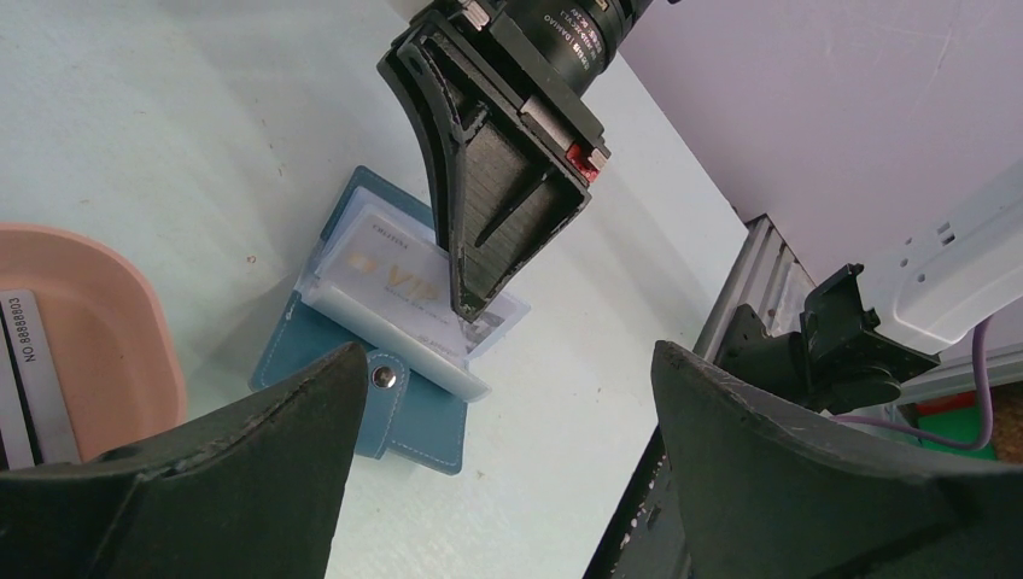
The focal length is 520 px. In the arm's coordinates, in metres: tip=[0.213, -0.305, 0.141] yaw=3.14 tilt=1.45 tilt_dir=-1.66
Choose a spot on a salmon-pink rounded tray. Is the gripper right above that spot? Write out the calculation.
Salmon-pink rounded tray: at (115, 314)
Where the gripper would land: (338, 449)
Error right in the picture ≈ -0.100 m
Error up in the picture ≈ 0.034 m
Picture right, in the arm's axes = (cos(yaw), sin(yaw)) = (cos(3.14), sin(3.14)) = (-1.000, 0.002)
Picture up, in the arm's axes = (-sin(yaw), cos(yaw)) = (-0.002, -1.000)
Move = error right · picture right + error up · picture up = -0.100 · (-1.000, 0.002) + 0.034 · (-0.002, -1.000) = (0.100, -0.034) m
New position = tip + move = (0.213, -0.305) + (0.100, -0.034) = (0.313, -0.339) m
Length of the move = √(0.100² + (-0.034)²) = 0.106 m
Lined up (within 0.02 m)? 0.106 ≥ 0.02, so no
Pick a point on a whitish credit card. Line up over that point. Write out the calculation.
Whitish credit card: at (386, 272)
Where the gripper would land: (338, 449)
Error right in the picture ≈ -0.004 m
Error up in the picture ≈ 0.077 m
Picture right, in the arm's axes = (cos(yaw), sin(yaw)) = (cos(3.14), sin(3.14)) = (-1.000, 0.002)
Picture up, in the arm's axes = (-sin(yaw), cos(yaw)) = (-0.002, -1.000)
Move = error right · picture right + error up · picture up = -0.004 · (-1.000, 0.002) + 0.077 · (-0.002, -1.000) = (0.004, -0.077) m
New position = tip + move = (0.213, -0.305) + (0.004, -0.077) = (0.217, -0.382) m
Length of the move = √(0.004² + (-0.077)²) = 0.077 m
Lined up before the move (within 0.02 m)? 0.077 ≥ 0.02, so no
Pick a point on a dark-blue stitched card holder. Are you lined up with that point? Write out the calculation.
Dark-blue stitched card holder: at (422, 422)
Where the gripper would land: (338, 449)
Error right in the picture ≈ 0.034 m
Error up in the picture ≈ 0.015 m
Picture right, in the arm's axes = (cos(yaw), sin(yaw)) = (cos(3.14), sin(3.14)) = (-1.000, 0.002)
Picture up, in the arm's axes = (-sin(yaw), cos(yaw)) = (-0.002, -1.000)
Move = error right · picture right + error up · picture up = 0.034 · (-1.000, 0.002) + 0.015 · (-0.002, -1.000) = (-0.034, -0.015) m
New position = tip + move = (0.213, -0.305) + (-0.034, -0.015) = (0.179, -0.320) m
Length of the move = √((-0.034)² + (-0.015)²) = 0.037 m
Lined up (within 0.02 m)? 0.037 ≥ 0.02, so no
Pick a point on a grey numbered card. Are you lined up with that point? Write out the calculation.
Grey numbered card: at (24, 362)
Where the gripper would land: (338, 449)
Error right in the picture ≈ -0.120 m
Error up in the picture ≈ 0.013 m
Picture right, in the arm's axes = (cos(yaw), sin(yaw)) = (cos(3.14), sin(3.14)) = (-1.000, 0.002)
Picture up, in the arm's axes = (-sin(yaw), cos(yaw)) = (-0.002, -1.000)
Move = error right · picture right + error up · picture up = -0.120 · (-1.000, 0.002) + 0.013 · (-0.002, -1.000) = (0.120, -0.013) m
New position = tip + move = (0.213, -0.305) + (0.120, -0.013) = (0.333, -0.318) m
Length of the move = √(0.120² + (-0.013)²) = 0.121 m
Lined up (within 0.02 m)? 0.121 ≥ 0.02, so no
